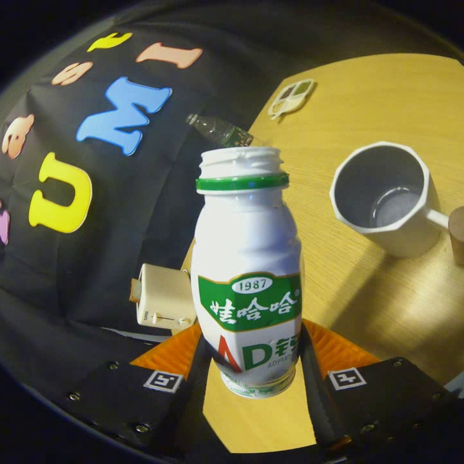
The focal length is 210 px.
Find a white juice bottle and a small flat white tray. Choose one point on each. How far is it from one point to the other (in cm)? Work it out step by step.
White juice bottle: at (247, 270), depth ≈ 8.0 cm
Small flat white tray: at (292, 98), depth ≈ 46.4 cm
Difference across the image ≈ 47.7 cm
Depth difference = 46.4 − 8.0 = 38.4 cm
Straight-line distance = √(difference across the image² + depth difference²) = √(47.7² + 38.4²) = 61.2 cm
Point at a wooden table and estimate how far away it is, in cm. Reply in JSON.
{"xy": [419, 309], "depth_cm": 15.1}
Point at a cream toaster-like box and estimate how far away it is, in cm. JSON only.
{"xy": [162, 296], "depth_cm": 43.6}
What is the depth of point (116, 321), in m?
0.738
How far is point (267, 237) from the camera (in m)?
0.082
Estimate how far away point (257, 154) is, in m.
0.077
